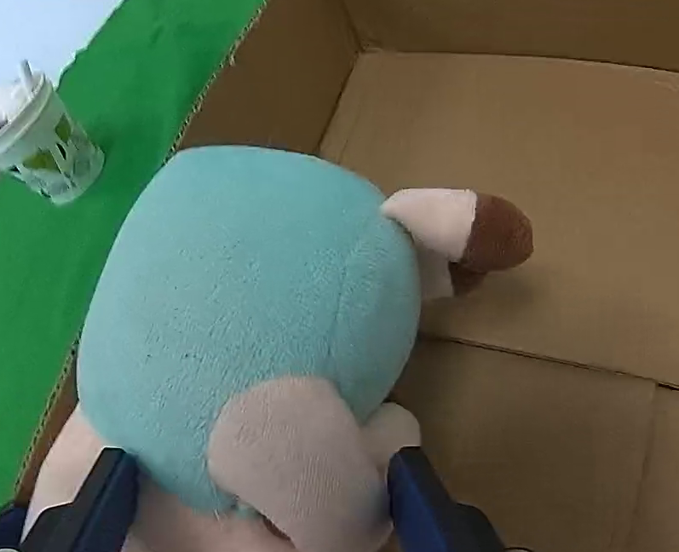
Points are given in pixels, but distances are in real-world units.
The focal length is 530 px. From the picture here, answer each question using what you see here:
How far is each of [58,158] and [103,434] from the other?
0.262 meters

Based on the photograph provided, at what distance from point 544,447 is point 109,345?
148mm

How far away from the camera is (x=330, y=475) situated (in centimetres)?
10.3

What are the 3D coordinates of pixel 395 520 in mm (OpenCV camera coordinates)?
(14, 55, 108)

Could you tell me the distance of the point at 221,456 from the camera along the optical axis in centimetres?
10.2

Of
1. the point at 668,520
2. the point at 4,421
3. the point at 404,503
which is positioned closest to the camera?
the point at 404,503

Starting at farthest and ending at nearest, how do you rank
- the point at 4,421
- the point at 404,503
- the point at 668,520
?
the point at 4,421
the point at 668,520
the point at 404,503

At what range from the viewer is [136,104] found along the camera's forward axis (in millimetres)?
373

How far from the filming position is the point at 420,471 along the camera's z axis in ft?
0.340

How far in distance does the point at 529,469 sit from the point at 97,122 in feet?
1.281

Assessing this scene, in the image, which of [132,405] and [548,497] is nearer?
[132,405]

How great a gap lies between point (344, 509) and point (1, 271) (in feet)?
1.100

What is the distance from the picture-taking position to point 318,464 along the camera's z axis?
102mm

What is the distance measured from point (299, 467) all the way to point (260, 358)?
0.025 m

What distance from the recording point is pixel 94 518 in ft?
0.268

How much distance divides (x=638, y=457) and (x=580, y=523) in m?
0.031

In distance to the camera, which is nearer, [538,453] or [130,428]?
[130,428]

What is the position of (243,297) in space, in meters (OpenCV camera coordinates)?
(-0.021, 0.005, 0.115)

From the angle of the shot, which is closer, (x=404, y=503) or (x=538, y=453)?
(x=404, y=503)

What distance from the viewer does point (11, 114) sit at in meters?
0.267

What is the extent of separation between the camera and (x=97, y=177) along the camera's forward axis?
1.107 feet

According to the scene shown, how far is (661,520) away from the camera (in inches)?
5.64

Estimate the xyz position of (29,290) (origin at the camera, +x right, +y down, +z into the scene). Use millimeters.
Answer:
(-204, 7, 301)
